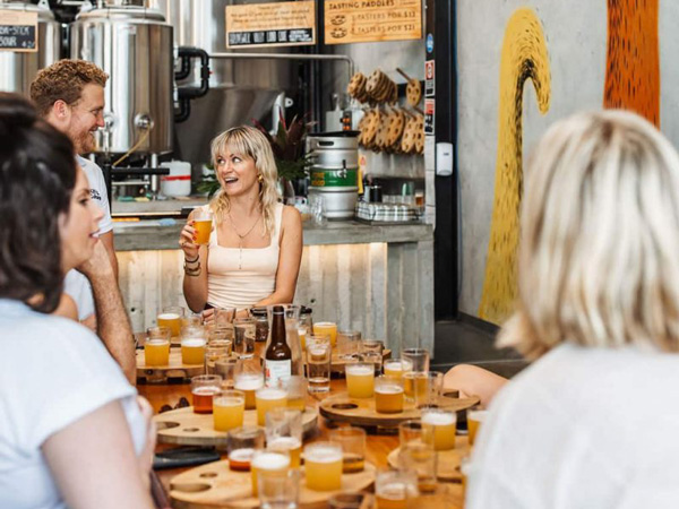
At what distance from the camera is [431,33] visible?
26.3 feet

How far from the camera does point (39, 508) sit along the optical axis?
1.62 m

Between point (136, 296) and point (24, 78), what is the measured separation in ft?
9.99

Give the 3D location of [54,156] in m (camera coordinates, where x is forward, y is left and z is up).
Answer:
(1.62, 0.46, 0.16)

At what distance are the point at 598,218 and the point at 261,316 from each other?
7.49ft

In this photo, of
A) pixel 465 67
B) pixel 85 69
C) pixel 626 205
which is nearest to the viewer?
pixel 626 205

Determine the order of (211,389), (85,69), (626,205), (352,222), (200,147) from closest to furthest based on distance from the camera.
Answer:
1. (626,205)
2. (211,389)
3. (85,69)
4. (352,222)
5. (200,147)

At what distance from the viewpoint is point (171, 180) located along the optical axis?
8.30 metres

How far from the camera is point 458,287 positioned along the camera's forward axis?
818 centimetres

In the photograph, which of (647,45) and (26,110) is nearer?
(26,110)

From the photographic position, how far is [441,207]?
816cm

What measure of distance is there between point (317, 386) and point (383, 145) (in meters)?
6.06

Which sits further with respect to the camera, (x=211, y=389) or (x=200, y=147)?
(x=200, y=147)

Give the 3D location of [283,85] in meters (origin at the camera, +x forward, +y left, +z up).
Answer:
(10.09, 0.57, 1.71)

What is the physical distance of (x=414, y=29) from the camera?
639 cm

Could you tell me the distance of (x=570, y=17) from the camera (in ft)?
19.9

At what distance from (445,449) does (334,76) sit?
8.73 metres

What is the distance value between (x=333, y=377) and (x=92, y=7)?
6.20 meters

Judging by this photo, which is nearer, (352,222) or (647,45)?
(647,45)

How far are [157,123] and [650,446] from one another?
683 centimetres

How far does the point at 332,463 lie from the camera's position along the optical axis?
77.4 inches

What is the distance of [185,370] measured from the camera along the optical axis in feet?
10.0

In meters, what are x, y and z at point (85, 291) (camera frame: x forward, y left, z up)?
(3.23, 0.82, -0.12)
